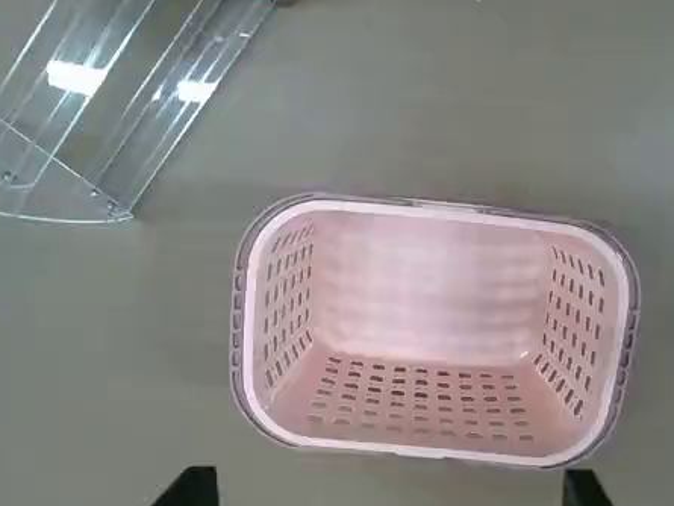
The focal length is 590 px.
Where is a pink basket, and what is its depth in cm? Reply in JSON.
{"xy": [408, 327], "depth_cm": 61.2}
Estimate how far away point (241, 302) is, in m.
0.430
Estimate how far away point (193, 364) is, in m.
0.623
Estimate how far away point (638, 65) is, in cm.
56.7
